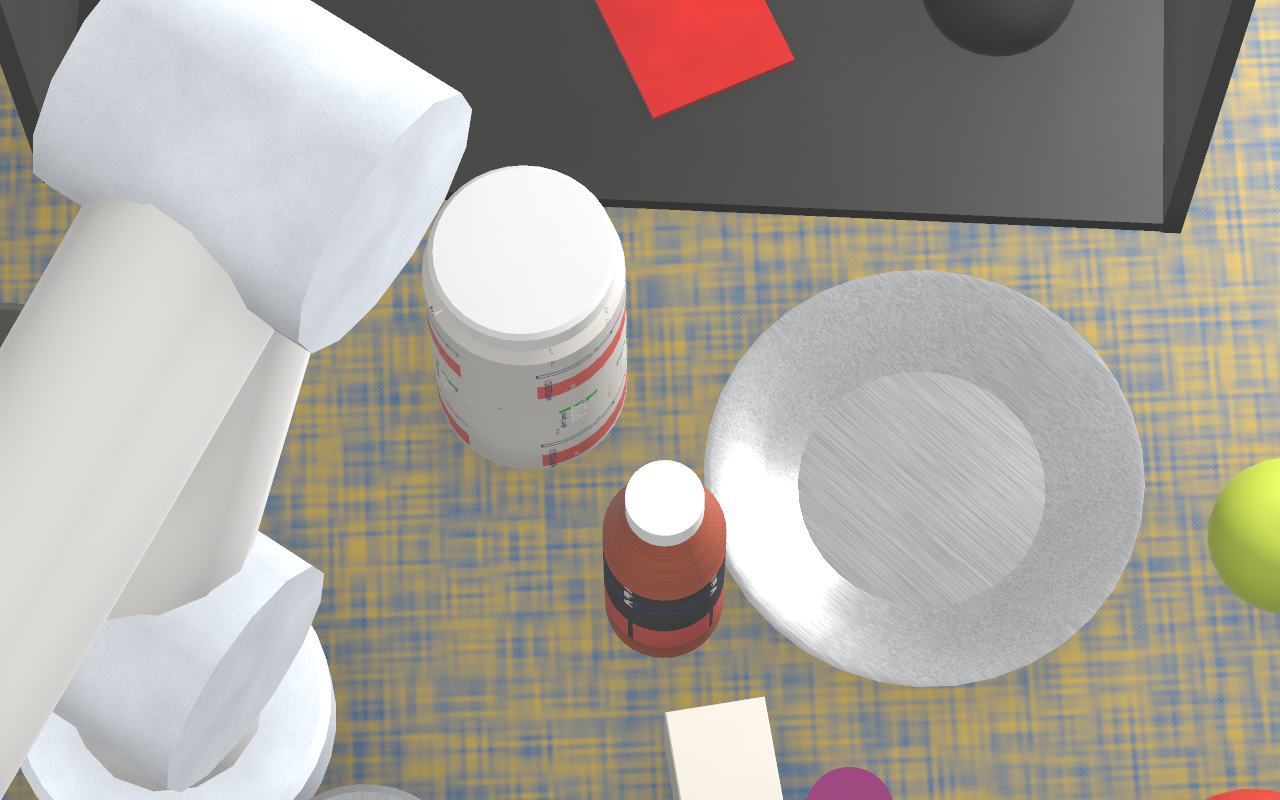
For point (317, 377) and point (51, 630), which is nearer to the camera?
point (51, 630)

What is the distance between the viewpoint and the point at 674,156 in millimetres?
1701

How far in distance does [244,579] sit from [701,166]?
1.165 feet

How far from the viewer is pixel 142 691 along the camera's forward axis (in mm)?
1421

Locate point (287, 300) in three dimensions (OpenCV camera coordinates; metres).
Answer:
(-0.111, -0.031, 1.267)

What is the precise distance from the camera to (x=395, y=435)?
166.7 centimetres

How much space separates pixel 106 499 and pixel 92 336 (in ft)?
0.172

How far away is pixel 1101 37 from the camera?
1.719 m

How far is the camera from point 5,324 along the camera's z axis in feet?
5.240

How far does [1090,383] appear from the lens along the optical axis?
5.432 feet

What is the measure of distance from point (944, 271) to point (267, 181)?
499 millimetres

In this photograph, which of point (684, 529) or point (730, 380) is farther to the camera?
point (730, 380)

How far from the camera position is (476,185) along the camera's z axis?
1545 mm

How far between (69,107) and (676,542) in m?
0.348

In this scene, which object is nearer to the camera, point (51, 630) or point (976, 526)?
point (51, 630)

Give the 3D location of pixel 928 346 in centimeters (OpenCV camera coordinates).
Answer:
(11.9, -2.2, 167.1)

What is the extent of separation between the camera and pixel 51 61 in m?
1.663
